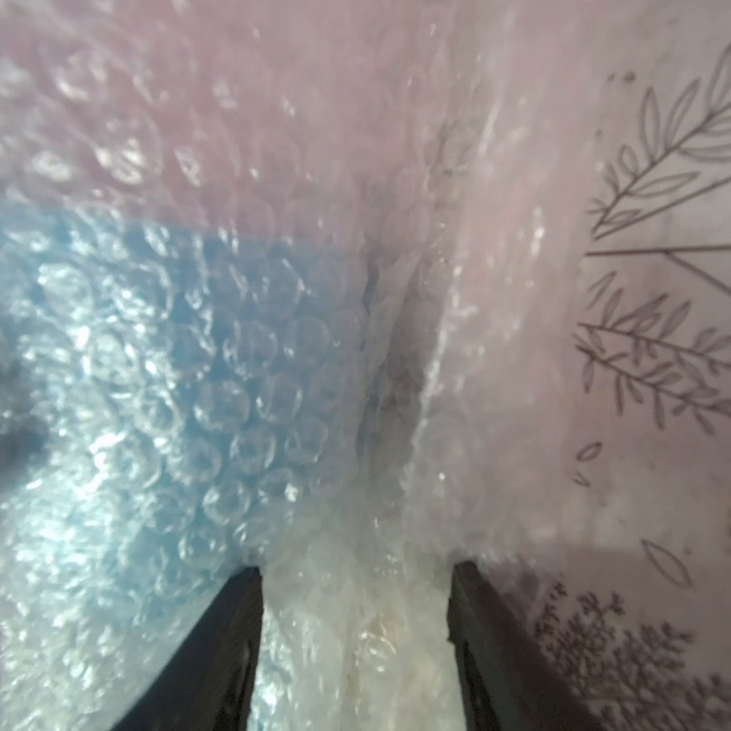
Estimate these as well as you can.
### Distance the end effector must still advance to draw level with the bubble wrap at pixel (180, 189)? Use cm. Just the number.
0.7

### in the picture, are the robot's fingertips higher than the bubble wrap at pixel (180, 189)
no

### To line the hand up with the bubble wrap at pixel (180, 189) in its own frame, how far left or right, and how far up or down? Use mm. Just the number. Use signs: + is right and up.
-28, 81

